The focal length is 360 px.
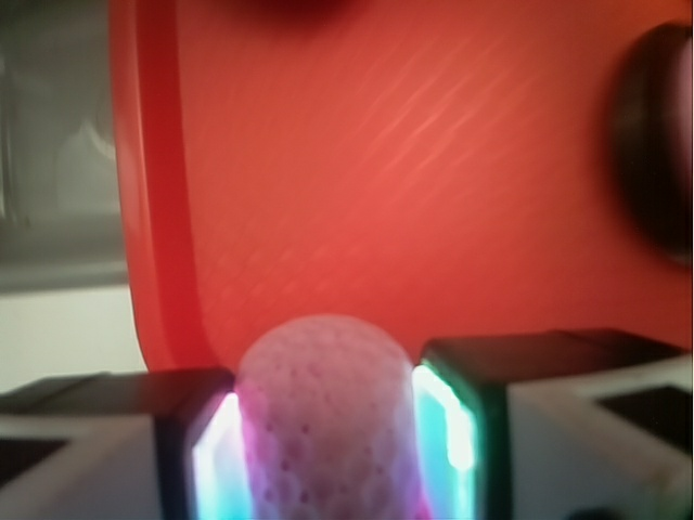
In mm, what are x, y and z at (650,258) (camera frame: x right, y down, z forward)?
(106, -2, 110)

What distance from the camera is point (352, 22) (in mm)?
114

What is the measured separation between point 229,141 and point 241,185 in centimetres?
1.6

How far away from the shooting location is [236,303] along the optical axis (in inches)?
5.03

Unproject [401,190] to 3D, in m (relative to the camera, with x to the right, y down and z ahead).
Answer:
(0.024, -0.025, 0.117)

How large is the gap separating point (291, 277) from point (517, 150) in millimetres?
85

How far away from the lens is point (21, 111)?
144 mm

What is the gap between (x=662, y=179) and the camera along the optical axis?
0.320 feet

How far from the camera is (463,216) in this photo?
0.12 metres

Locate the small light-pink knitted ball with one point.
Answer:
[325,417]

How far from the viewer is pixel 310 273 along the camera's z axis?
124 mm

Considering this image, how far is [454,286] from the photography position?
11.8cm

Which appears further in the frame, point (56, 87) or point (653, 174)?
point (56, 87)

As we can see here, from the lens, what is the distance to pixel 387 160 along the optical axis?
0.12m

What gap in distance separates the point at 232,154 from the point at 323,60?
0.144 feet

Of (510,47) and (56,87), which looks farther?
(56,87)

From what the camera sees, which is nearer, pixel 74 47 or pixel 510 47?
pixel 510 47

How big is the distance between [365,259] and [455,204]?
0.113 ft
